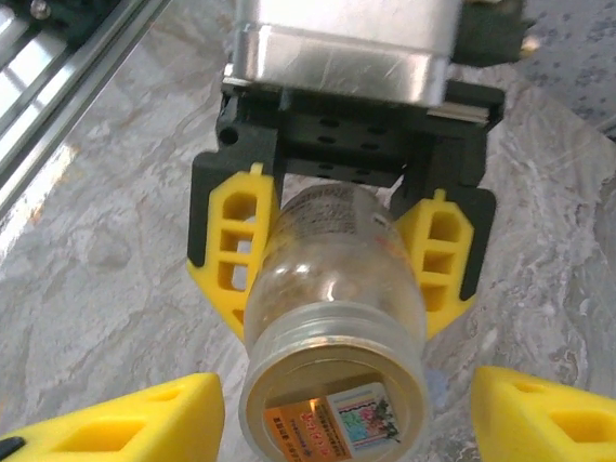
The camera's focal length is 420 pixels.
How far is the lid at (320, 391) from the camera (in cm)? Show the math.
True size ≈ 3.7 cm
Endpoints: (243, 391), (426, 391)
Apparent size = 426 - 243 = 183 px
Depth = focal length × true size / apparent size = 420 × 3.7 / 183 = 8.5 cm
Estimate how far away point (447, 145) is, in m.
0.139
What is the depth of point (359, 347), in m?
0.081
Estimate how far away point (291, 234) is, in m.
0.130
